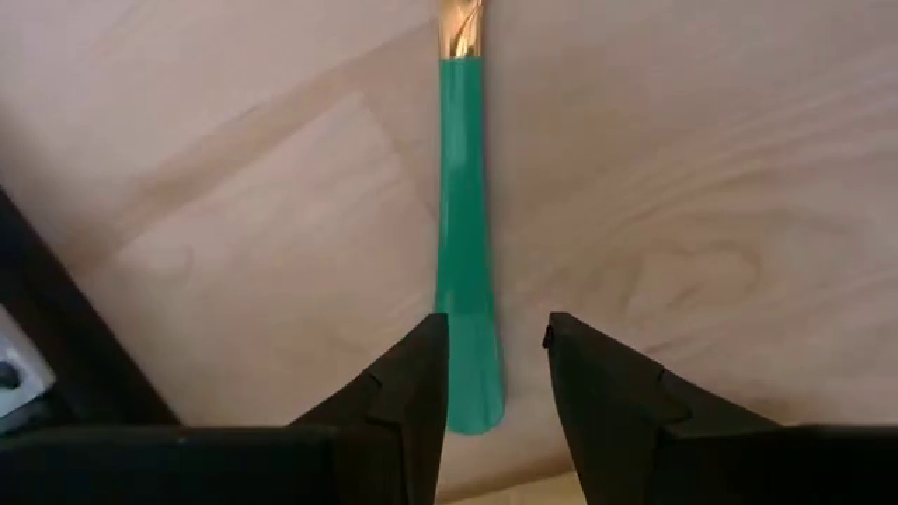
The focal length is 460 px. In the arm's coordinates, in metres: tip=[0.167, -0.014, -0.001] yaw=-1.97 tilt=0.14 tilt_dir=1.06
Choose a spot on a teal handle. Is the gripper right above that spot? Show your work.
Teal handle: at (466, 251)
Spot straight below the gripper: (496, 321)
Offset right in the picture ~ -0.008 m
Offset up in the picture ~ 0.018 m
Picture right, in the arm's axes = (cos(yaw), sin(yaw)) = (cos(-1.97), sin(-1.97)) = (-0.389, -0.921)
Picture up, in the arm's axes = (-sin(yaw), cos(yaw)) = (0.921, -0.389)
Move = offset right * picture right + offset up * picture up = -0.008 * (-0.389, -0.921) + 0.018 * (0.921, -0.389) = (0.020, 0.000) m
Target = tip + move = (0.167, -0.014) + (0.020, 0.000) = (0.187, -0.014) m
Distance to move = sqrt(0.020**2 + 0.000**2) = 0.02000 m
Lined up (within 0.02 m)? 0.02000 >= 0.02, so no
